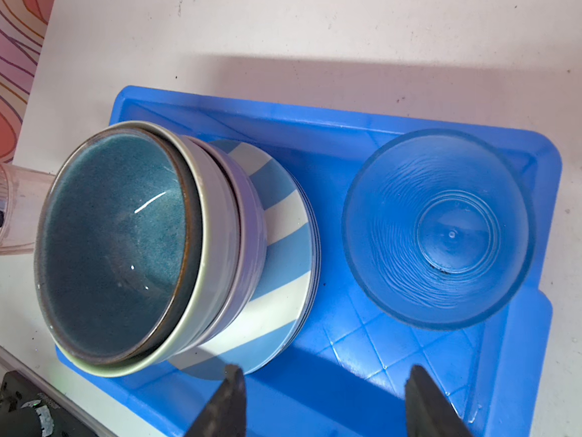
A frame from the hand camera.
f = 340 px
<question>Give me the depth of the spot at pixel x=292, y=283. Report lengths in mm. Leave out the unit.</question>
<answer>287</answer>
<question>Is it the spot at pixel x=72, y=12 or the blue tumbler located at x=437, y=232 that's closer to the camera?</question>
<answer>blue tumbler located at x=437, y=232</answer>
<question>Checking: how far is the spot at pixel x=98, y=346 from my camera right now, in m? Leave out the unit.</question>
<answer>0.238</answer>
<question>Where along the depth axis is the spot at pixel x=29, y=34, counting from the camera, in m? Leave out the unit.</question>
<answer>0.640</answer>
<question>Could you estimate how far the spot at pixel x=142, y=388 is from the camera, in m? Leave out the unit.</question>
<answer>0.302</answer>
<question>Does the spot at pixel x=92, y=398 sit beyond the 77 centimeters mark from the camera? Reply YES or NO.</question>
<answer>NO</answer>
